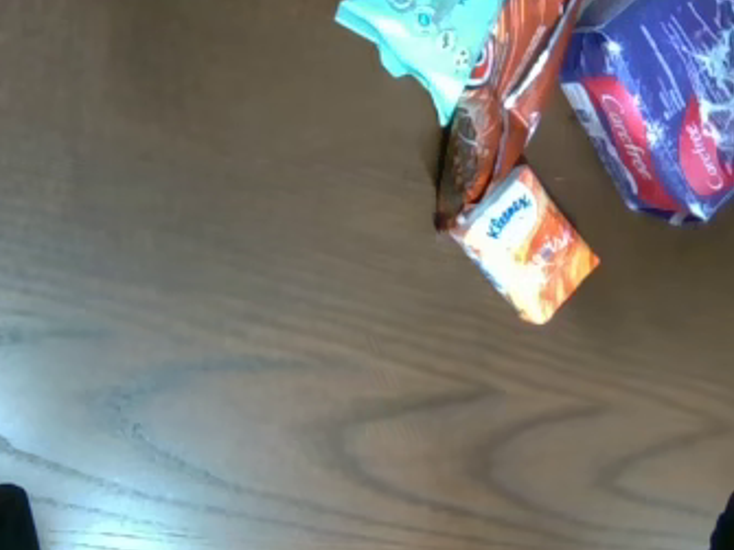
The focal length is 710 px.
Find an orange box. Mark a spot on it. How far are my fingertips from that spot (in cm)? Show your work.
Where the fingertips would meet: pixel (363, 527), depth ≈ 9.5 cm
Orange box: pixel (513, 233), depth ≈ 37.1 cm
Ahead = object depth - fingertip depth = 37.1 - 9.5 = 27.6 cm
Right of the fingertips ≈ 7.5 cm
Down from the fingertips ≈ -5.6 cm
Distance = √(ahead² + right² + down²) = √(27.6² + 7.5² + (-5.6)²) = 29.1 cm
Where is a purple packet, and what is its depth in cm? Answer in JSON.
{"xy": [689, 77], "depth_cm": 36.4}
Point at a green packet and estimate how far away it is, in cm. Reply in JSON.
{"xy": [426, 1], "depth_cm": 33.1}
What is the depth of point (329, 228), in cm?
36.8
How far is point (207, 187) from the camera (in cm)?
34.3
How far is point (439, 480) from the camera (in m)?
0.411
